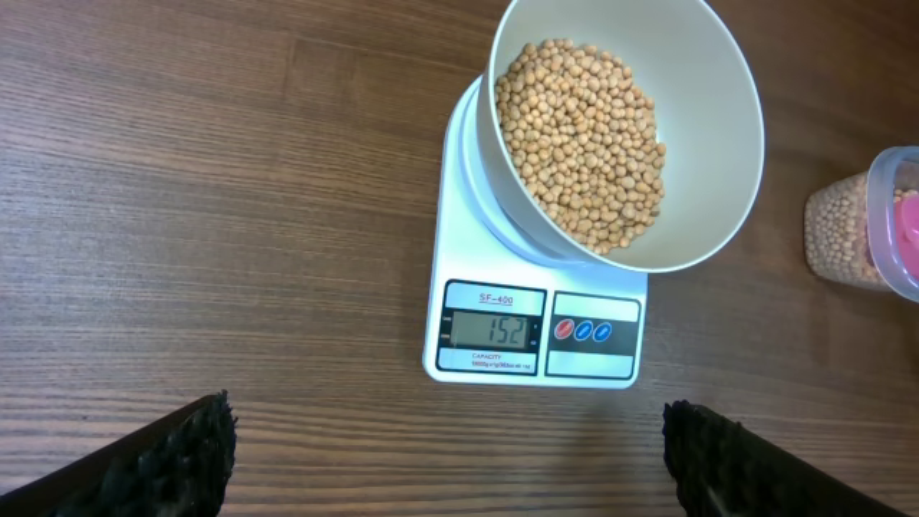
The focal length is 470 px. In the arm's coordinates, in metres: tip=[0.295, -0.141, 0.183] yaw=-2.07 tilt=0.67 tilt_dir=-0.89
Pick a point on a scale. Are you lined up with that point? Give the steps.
Scale: pixel (534, 287)
Spot straight below the gripper: (364, 362)
Error right in the picture ≈ 0.101 m
Error up in the picture ≈ 0.046 m
Picture right, in the arm's axes = (cos(yaw), sin(yaw)) = (cos(-2.07), sin(-2.07)) = (-0.479, -0.878)
Picture up, in the arm's axes = (-sin(yaw), cos(yaw)) = (0.878, -0.479)
Move = error right · picture right + error up · picture up = 0.101 · (-0.479, -0.878) + 0.046 · (0.878, -0.479) = (-0.008, -0.111) m
New position = tip + move = (0.295, -0.141) + (-0.008, -0.111) = (0.287, -0.252) m
Distance to move = √((-0.008)² + (-0.111)²) = 0.111 m
Lined up (within 0.02 m)? 0.111 ≥ 0.02, so no
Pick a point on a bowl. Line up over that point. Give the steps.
Bowl: pixel (718, 129)
Spot straight below the gripper: (364, 362)
Error right in the picture ≈ 0.196 m
Error up in the picture ≈ 0.140 m
Picture right, in the arm's axes = (cos(yaw), sin(yaw)) = (cos(-2.07), sin(-2.07)) = (-0.479, -0.878)
Picture up, in the arm's axes = (-sin(yaw), cos(yaw)) = (0.878, -0.479)
Move = error right · picture right + error up · picture up = 0.196 · (-0.479, -0.878) + 0.140 · (0.878, -0.479) = (0.029, -0.239) m
New position = tip + move = (0.295, -0.141) + (0.029, -0.239) = (0.324, -0.380) m
Distance to move = √(0.029² + (-0.239)²) = 0.241 m
Lined up before moving (within 0.02 m)? 0.241 ≥ 0.02, so no
